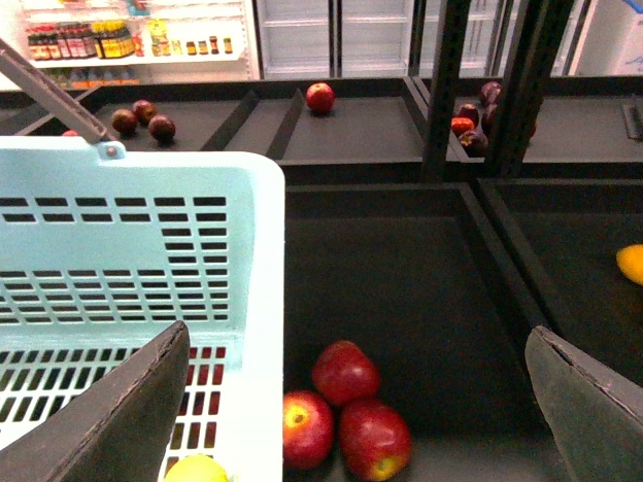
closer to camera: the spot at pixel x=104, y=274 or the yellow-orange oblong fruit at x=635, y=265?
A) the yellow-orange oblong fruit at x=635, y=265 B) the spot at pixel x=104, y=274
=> B) the spot at pixel x=104, y=274
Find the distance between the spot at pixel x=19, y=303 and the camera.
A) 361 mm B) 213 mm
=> A) 361 mm
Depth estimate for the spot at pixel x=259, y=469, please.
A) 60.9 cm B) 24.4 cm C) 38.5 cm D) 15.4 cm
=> D) 15.4 cm
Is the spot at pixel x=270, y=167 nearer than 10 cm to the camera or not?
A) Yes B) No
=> B) No
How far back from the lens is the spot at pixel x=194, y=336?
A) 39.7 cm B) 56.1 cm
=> A) 39.7 cm
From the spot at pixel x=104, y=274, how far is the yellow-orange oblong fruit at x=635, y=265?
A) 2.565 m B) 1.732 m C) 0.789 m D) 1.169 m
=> C) 0.789 m
